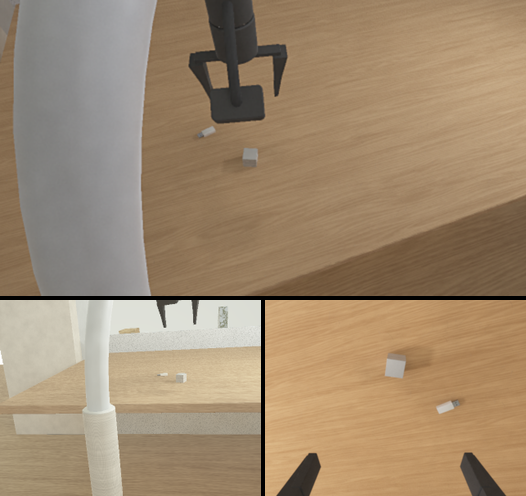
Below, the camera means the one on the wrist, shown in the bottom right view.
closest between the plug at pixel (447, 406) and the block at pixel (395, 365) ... The block
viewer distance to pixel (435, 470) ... 44.8 cm
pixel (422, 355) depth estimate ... 28.9 cm
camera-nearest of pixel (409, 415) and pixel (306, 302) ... Pixel (306, 302)
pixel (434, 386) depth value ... 31.9 cm
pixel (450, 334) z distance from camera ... 27.1 cm
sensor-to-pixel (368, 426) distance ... 37.7 cm
